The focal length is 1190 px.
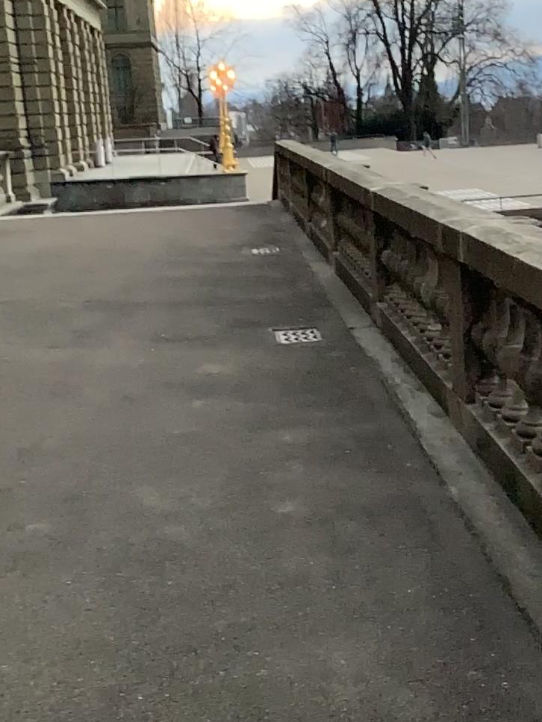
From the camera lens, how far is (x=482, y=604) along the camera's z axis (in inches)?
156

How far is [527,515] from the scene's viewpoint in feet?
15.3

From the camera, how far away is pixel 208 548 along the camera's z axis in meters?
4.60

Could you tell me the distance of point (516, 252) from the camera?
14.2ft

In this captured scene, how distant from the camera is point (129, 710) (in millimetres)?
3421

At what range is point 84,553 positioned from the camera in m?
4.60
